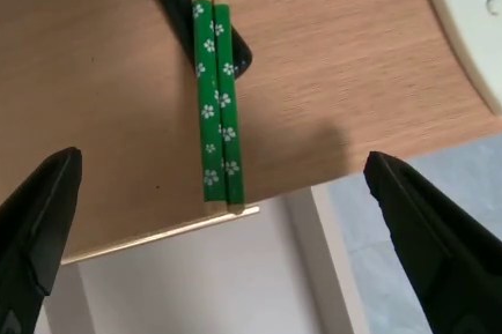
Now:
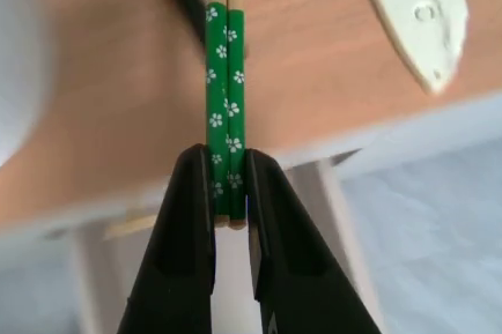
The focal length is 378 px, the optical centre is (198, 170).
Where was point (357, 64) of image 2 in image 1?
[405, 73]
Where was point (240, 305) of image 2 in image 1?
[215, 305]
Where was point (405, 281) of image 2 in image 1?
[374, 261]
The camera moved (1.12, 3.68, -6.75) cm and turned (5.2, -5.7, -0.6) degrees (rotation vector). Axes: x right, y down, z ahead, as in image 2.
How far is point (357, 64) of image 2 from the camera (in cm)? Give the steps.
Same point in image 1: (405, 73)
Lens distortion: small
Corrected for the turn = (405, 73) rotated by (-5.2, 5.7, 0.6) degrees = (453, 106)
Shift in x = 453 - 357 = 96 px
Pixels from centre = 453 - 198 = 255 px
Depth = (focal length * move right - pixels from centre * move ahead) / shift = (378 * 1.12 - 255 * (-6.75)) / 96 = (423.36 - (-1721.25)) / 96 = 2144.61 / 96 = 22.3 cm
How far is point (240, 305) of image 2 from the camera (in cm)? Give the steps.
Same point in image 1: (215, 305)
Lens distortion: small
Corrected for the turn = (215, 305) rotated by (-5.2, 5.7, 0.6) degrees = (253, 347)
Shift in y = 347 - 305 = 42 px
Pixels from centre = 347 - 170 = 177 px
Depth = (focal length * move down - pixels from centre * move ahead) / shift = (378 * 3.68 - 177 * (-6.75)) / 42 = (1391.04 - (-1194.75)) / 42 = 2585.79 / 42 = 61.6 cm
